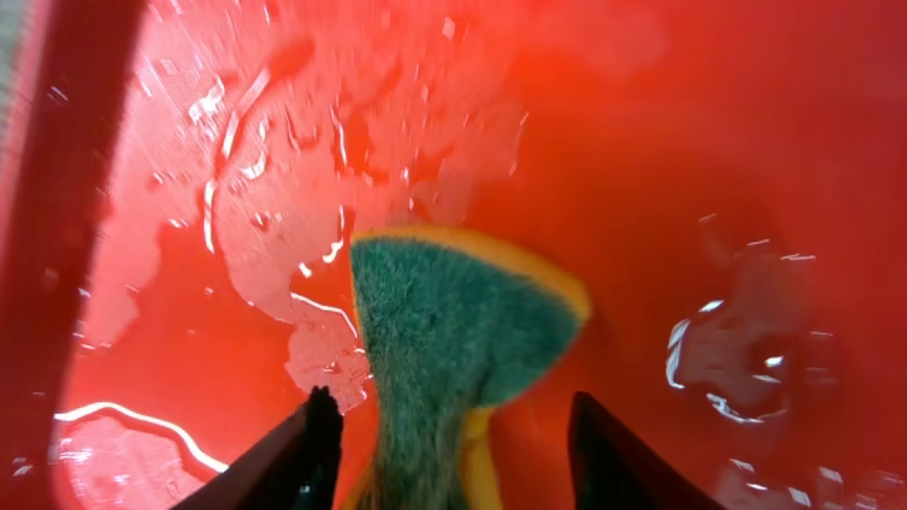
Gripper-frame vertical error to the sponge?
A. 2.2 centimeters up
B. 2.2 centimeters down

A.

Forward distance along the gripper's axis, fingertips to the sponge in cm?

0.6 centimeters

